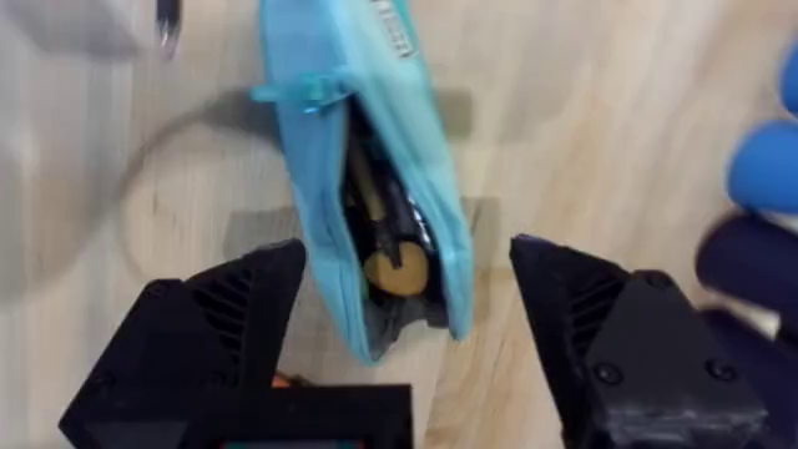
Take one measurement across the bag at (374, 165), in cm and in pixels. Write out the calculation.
Actual size ≈ 8.3 cm
Endpoints: (293, 189), (446, 145)
Size in pixels = √((446 − 293)² + (189 − 145)²) = 159 px
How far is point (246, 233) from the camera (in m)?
0.301
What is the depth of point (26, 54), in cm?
24.8
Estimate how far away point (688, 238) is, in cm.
37.0
